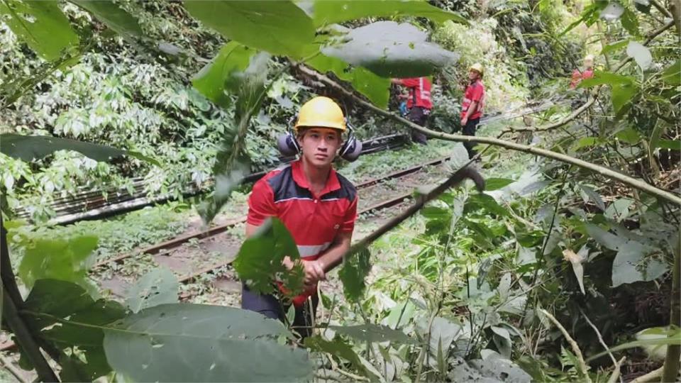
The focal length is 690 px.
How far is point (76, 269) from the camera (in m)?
1.261
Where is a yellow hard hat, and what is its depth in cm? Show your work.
Pixel: (321, 114)
Edge pixels: (299, 113), (345, 118)
Size in pixels = sqrt((345 - 299)^2 + (118 - 113)^2) = 46 px
Real size: about 18.0 cm
Distance from the camera = focal length * real size / size in pixels = 690 * 18.0 / 46 = 270.0 cm
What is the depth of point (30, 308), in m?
1.156
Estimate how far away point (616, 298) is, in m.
2.545
